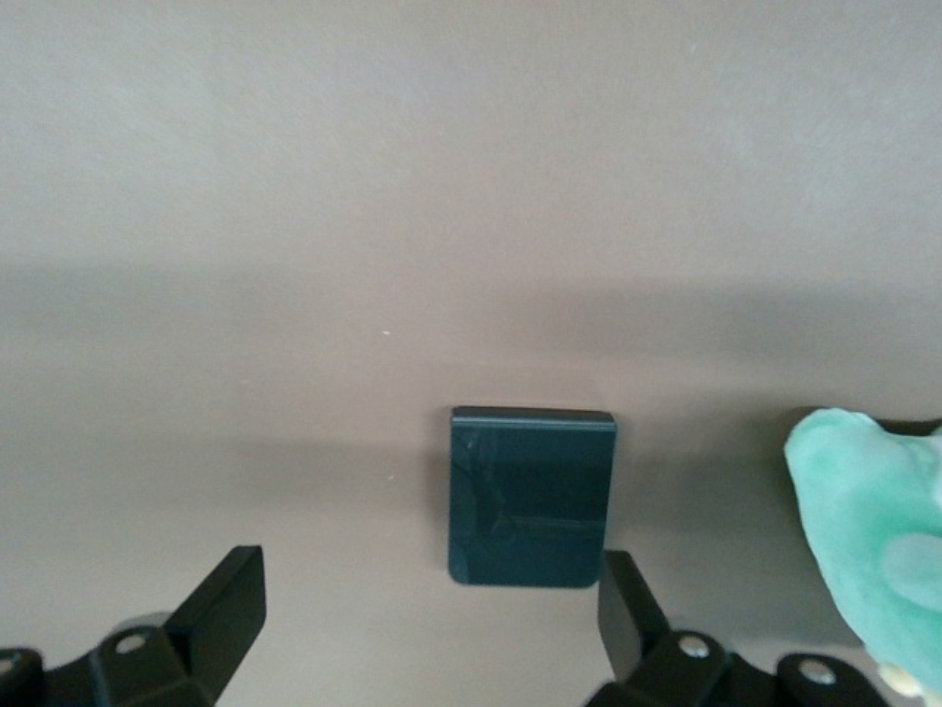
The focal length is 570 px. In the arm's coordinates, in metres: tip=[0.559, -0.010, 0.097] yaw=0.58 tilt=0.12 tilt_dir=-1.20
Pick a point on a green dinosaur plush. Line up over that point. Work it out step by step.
Green dinosaur plush: at (869, 482)
Where the gripper would land: (453, 445)
Gap right in the picture ≈ 0.156 m
Gap up in the picture ≈ 0.001 m
Picture right, in the arm's axes = (cos(yaw), sin(yaw)) = (cos(0.58), sin(0.58)) = (0.836, 0.548)
Picture up, in the arm's axes = (-sin(yaw), cos(yaw)) = (-0.548, 0.836)
Move = gap right × picture right + gap up × picture up = 0.156 × (0.836, 0.548) + 0.001 × (-0.548, 0.836) = (0.130, 0.086) m
Goal = tip + move = (0.559, -0.010) + (0.130, 0.086) = (0.689, 0.076) m
Distance to move = √(0.130² + 0.086²) = 0.156 m
Lined up already (within 0.02 m)? 0.156 ≥ 0.02, so no
